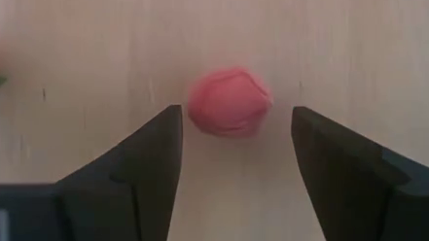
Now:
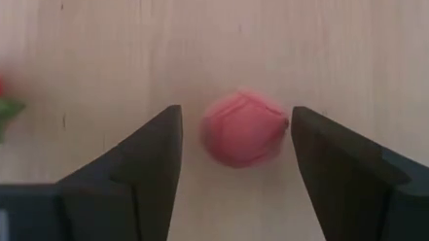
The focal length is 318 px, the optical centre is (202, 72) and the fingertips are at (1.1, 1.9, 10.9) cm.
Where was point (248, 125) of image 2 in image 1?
[230, 97]
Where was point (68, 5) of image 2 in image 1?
out of view
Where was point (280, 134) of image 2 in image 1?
[265, 107]
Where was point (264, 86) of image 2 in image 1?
[245, 62]
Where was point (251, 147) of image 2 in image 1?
[237, 119]
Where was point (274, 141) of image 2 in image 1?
[260, 114]
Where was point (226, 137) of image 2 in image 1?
[209, 109]
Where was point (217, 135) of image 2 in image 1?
[204, 107]
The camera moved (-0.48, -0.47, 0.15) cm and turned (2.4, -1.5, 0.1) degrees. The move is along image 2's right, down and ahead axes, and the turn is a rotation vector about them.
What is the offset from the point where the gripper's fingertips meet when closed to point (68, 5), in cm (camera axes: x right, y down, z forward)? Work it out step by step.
Match in image 1: out of view, so can't triangulate
Depth by eye ≈ 12.7 cm
Right of the camera = (x - centre x) × depth / focal length = (68 - 202) × 12.7 / 318 = -5.4 cm
Down from the camera = (y - centre y) × depth / focal length = (5 - 72) × 12.7 / 318 = -2.7 cm
Offset = (right, down, depth) - fingertips = (-5.4, -2.7, 12.7) - (1.1, 1.9, 10.9) = (-6.5, -4.6, 1.8) cm
Between the fingers? no
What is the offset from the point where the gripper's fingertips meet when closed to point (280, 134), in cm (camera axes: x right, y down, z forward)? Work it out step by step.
Match in image 1: (265, 107)
Lens distortion: small
With the camera's turn undone = (265, 107) rotated by (-2.4, 1.5, -0.1) degrees = (274, 121)
Shift in y = 121 - 134 = -13 px
Pixels from centre = 121 - 72 = 49 px
Depth = (focal length × move down - pixels from centre × move ahead) / shift = (318 × (-0.47) - 49 × 0.15) / (-13) = (-149.46 - 7.35) / (-13) = -156.81 / (-13) = 12.1 cm
Right of the camera = (x - centre x) × depth / focal length = (280 - 202) × 12.1 / 318 = 3.0 cm
Down from the camera = (y - centre y) × depth / focal length = (134 - 72) × 12.1 / 318 = 2.4 cm
Offset = (right, down, depth) - fingertips = (3.0, 2.4, 12.1) - (1.1, 1.9, 10.9) = (1.9, 0.5, 1.2) cm
Between the fingers? maybe
